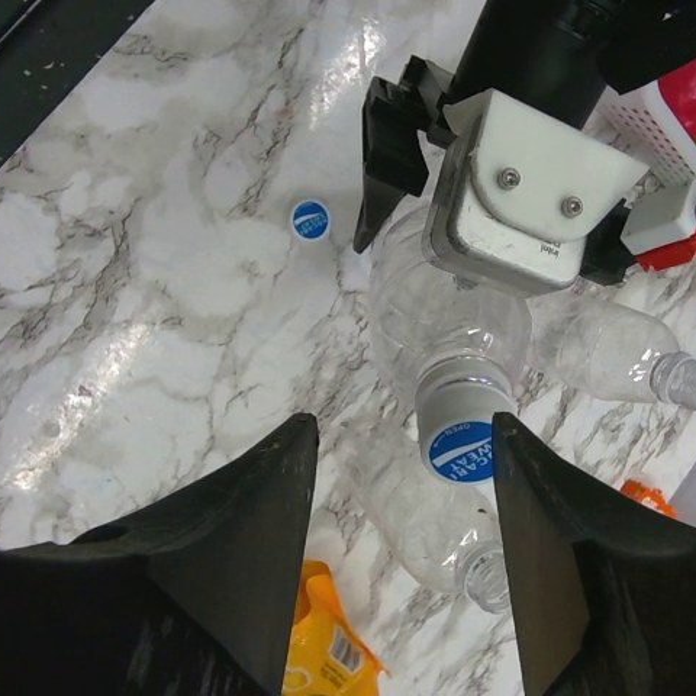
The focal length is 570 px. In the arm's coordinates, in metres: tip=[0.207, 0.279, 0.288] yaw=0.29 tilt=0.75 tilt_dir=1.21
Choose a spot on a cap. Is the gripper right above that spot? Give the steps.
Cap: pixel (458, 395)
Going straight down, the gripper lands at: (214, 276)
Error right in the picture ≈ 0.021 m
Error up in the picture ≈ 0.003 m
Picture right, in the arm's axes = (cos(yaw), sin(yaw)) = (cos(0.29), sin(0.29)) = (0.958, 0.286)
Picture up, in the arm's axes = (-sin(yaw), cos(yaw)) = (-0.286, 0.958)
Move = error right * picture right + error up * picture up = 0.021 * (0.958, 0.286) + 0.003 * (-0.286, 0.958) = (0.019, 0.009) m
New position = tip + move = (0.207, 0.279) + (0.019, 0.009) = (0.226, 0.288) m
Length of the move = sqrt(0.019^2 + 0.009^2) = 0.021 m
Lined up (within 0.02 m)? 0.021 >= 0.02, so no
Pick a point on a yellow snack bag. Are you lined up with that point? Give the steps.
Yellow snack bag: pixel (329, 663)
Going straight down, the gripper lands at: (214, 276)
Error right in the picture ≈ 0.036 m
Error up in the picture ≈ -0.285 m
Picture right, in the arm's axes = (cos(yaw), sin(yaw)) = (cos(0.29), sin(0.29)) = (0.958, 0.286)
Picture up, in the arm's axes = (-sin(yaw), cos(yaw)) = (-0.286, 0.958)
Move = error right * picture right + error up * picture up = 0.036 * (0.958, 0.286) + (-0.285) * (-0.286, 0.958) = (0.116, -0.263) m
New position = tip + move = (0.207, 0.279) + (0.116, -0.263) = (0.323, 0.016) m
Length of the move = sqrt(0.116^2 + (-0.263)^2) = 0.287 m
Lined up (within 0.02 m)? 0.287 >= 0.02, so no
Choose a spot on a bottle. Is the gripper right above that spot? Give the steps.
Bottle: pixel (611, 351)
Going straight down, the gripper lands at: (214, 276)
Error right in the picture ≈ 0.205 m
Error up in the picture ≈ -0.044 m
Picture right, in the arm's axes = (cos(yaw), sin(yaw)) = (cos(0.29), sin(0.29)) = (0.958, 0.286)
Picture up, in the arm's axes = (-sin(yaw), cos(yaw)) = (-0.286, 0.958)
Move = error right * picture right + error up * picture up = 0.205 * (0.958, 0.286) + (-0.044) * (-0.286, 0.958) = (0.209, 0.016) m
New position = tip + move = (0.207, 0.279) + (0.209, 0.016) = (0.416, 0.295) m
Length of the move = sqrt(0.209^2 + 0.016^2) = 0.210 m
Lined up (within 0.02 m)? 0.210 >= 0.02, so no
